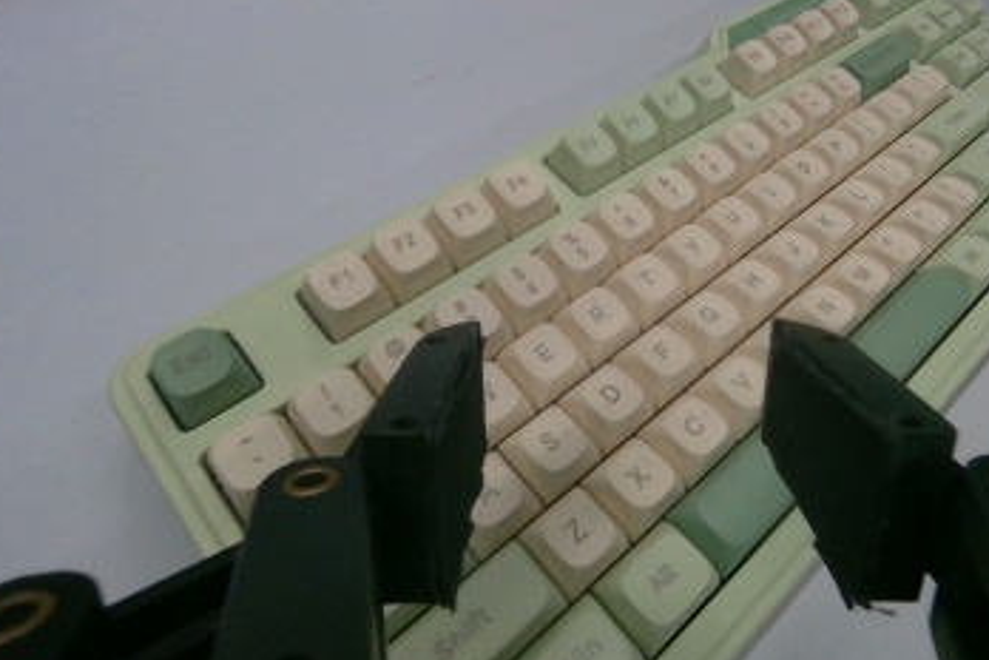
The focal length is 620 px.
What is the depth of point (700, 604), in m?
0.13
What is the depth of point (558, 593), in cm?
12.7
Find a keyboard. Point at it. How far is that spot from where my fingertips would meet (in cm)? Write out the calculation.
Where the fingertips would meet: pixel (612, 374), depth ≈ 11.4 cm
Keyboard: pixel (854, 180), depth ≈ 20.4 cm
Ahead = object depth - fingertip depth = 20.4 - 11.4 = 9.0 cm
Right of the fingertips ≈ 8.8 cm
Down from the fingertips ≈ -5.8 cm
Straight-line distance = √(ahead² + right² + down²) = √(9.0² + 8.8² + (-5.8)²) = 13.9 cm
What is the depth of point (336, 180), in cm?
22.9
